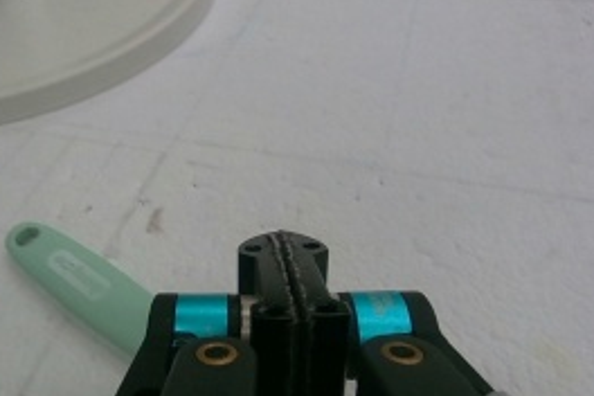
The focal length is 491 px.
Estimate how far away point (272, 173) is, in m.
0.168
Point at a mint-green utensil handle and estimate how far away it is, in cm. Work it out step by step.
Location: (77, 282)
Edge pixels: (63, 303), (99, 256)
Size in pixels = √((99 − 63)² + (303 − 256)²) = 59 px
Real size ≈ 1.7 cm
Distance = focal length × real size / size in pixels = 491 × 1.7 / 59 = 14.1 cm
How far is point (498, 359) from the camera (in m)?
0.121
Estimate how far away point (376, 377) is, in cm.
6.5
